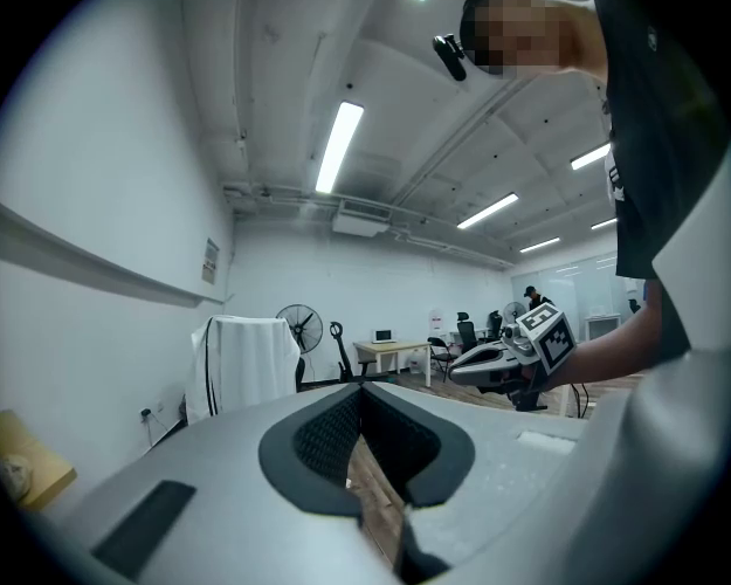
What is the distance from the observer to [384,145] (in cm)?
206.5

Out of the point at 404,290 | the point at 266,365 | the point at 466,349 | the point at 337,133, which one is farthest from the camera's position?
the point at 404,290

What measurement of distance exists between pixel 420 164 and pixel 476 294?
4.00m

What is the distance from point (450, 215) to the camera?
13.371 feet

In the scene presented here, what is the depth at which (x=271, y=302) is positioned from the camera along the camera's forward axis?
9.076 ft

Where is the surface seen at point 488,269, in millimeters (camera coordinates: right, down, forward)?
(4126, -766, 5265)

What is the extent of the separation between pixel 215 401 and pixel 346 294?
2873mm

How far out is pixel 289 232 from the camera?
119.81 inches

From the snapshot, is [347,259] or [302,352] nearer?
[302,352]

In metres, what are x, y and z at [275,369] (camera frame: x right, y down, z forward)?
(-0.335, 0.287, 0.589)

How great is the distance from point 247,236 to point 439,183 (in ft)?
12.34

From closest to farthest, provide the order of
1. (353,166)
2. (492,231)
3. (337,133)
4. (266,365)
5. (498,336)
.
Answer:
(266,365), (337,133), (353,166), (498,336), (492,231)

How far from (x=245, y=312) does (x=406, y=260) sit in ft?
11.15

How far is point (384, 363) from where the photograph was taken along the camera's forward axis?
3390 mm

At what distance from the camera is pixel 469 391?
2.34 meters

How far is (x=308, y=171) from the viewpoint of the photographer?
2.13 meters

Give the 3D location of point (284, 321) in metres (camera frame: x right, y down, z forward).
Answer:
(-0.334, 0.119, 0.689)

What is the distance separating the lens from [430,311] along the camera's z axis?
399.0 centimetres

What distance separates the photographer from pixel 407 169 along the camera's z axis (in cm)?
248.0

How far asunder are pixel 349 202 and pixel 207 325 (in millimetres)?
2678

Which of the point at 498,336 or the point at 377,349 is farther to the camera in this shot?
the point at 498,336

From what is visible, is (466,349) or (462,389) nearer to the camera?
(462,389)

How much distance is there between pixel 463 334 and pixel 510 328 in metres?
3.50
